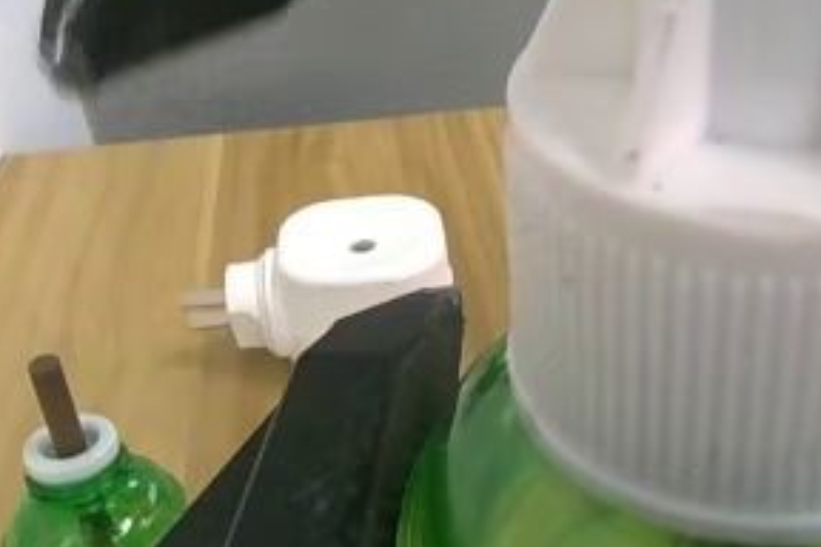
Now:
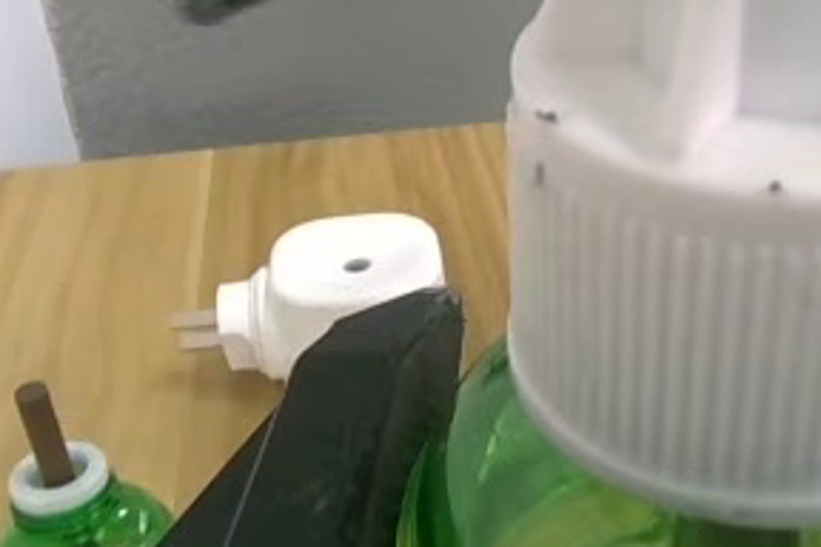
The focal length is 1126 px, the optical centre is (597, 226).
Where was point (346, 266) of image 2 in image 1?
[352, 247]
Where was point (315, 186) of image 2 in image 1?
[323, 169]
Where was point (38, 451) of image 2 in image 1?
[51, 423]
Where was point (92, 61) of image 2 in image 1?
hidden
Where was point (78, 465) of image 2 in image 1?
[90, 436]
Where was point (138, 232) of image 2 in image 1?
[149, 214]
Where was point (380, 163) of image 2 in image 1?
[387, 147]
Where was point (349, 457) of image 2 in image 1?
on the gripper
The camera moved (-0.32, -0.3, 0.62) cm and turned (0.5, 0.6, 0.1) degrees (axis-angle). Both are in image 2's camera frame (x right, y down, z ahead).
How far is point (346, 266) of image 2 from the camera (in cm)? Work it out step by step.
In image 1: (352, 247)
Lens distortion: small
With the camera's turn undone = (352, 247) rotated by (-0.5, -0.6, -0.1) degrees = (340, 257)
Shift in y = 257 - 266 = -9 px, too small to triangulate
Estimated depth ≈ 36.3 cm
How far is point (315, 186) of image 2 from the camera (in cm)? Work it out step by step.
In image 1: (323, 169)
Lens distortion: small
With the camera's turn undone = (323, 169) rotated by (-0.5, -0.6, -0.1) degrees = (311, 179)
Shift in y = 179 - 186 = -7 px, too small to triangulate
Estimated depth ≈ 49.1 cm
